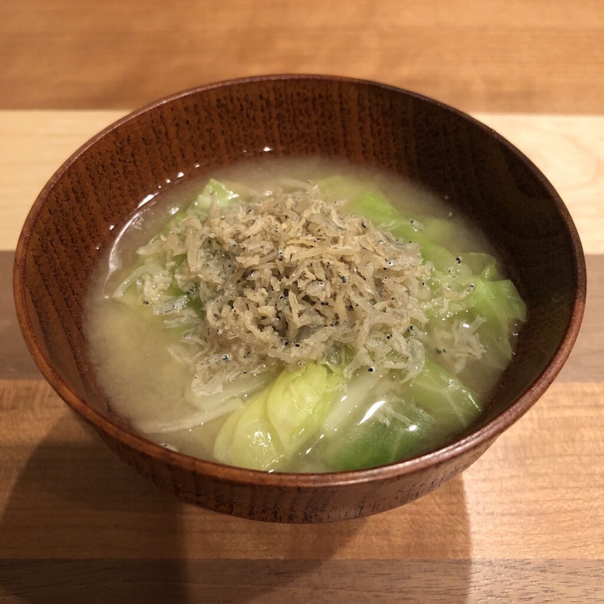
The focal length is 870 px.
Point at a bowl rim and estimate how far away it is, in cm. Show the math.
Pixel: (304, 479)
Edges: (17, 315), (575, 331)
Apparent span = √((575 − 17)² + (331 − 315)²) = 558 px
Real span ≈ 10.4 cm
Distance = focal length × real span ÷ apparent span = 870 × 10.4 ÷ 558 = 16.2 cm
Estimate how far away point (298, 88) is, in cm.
22.2
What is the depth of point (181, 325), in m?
0.201
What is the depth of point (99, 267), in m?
0.214
